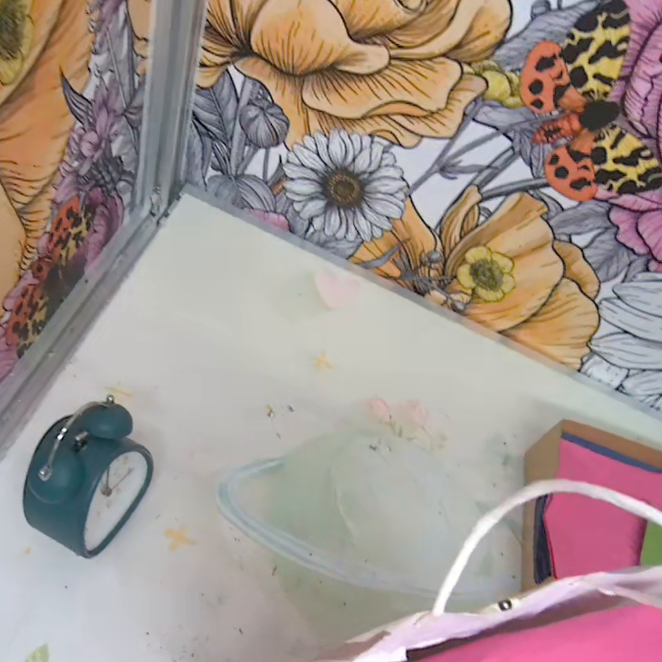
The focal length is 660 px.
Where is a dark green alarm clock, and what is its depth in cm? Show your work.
Position in the image: (90, 467)
Opposite edges: (46, 535), (127, 413)
Apparent size = √((127 - 46)² + (535 - 413)²) = 146 px
Real size ≈ 9.4 cm
Distance from the camera = focal length × real size / apparent size = 660 × 9.4 / 146 = 42.5 cm
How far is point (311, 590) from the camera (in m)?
0.511
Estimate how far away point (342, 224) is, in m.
0.680
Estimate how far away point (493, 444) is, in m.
0.625
